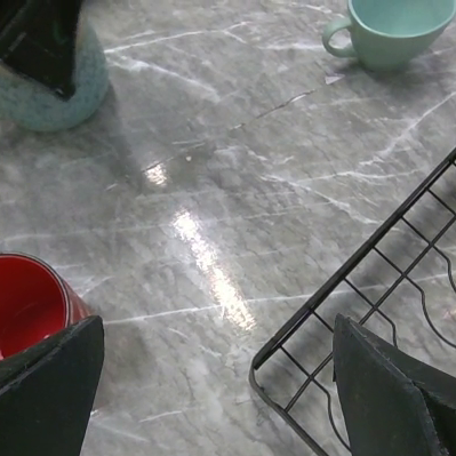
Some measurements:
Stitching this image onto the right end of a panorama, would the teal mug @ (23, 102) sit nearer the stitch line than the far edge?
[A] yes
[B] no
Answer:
A
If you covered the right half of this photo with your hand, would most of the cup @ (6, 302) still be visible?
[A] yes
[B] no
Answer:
A
